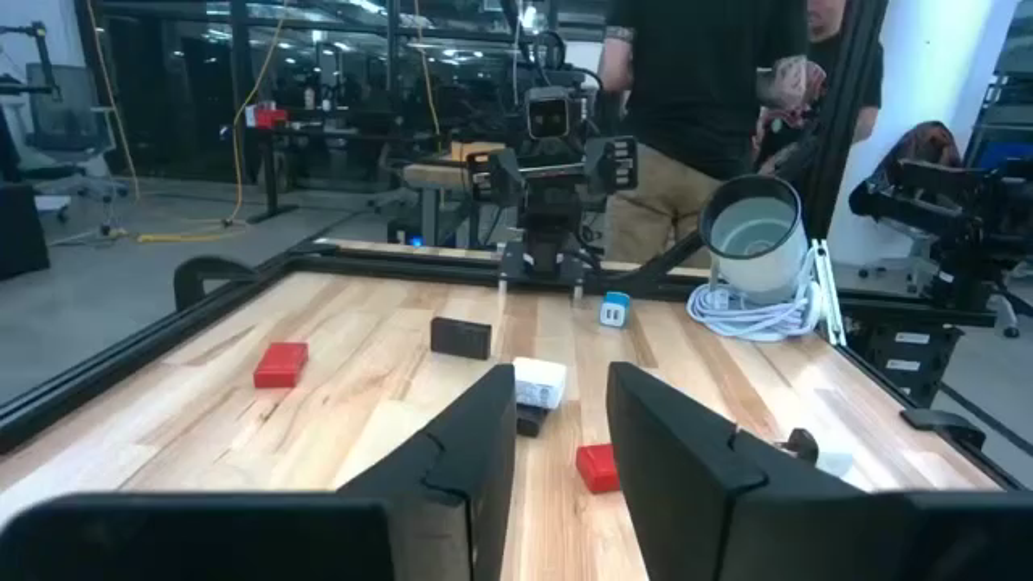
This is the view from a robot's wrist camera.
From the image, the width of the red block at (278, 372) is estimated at 37 mm.
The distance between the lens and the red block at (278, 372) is 462 mm.
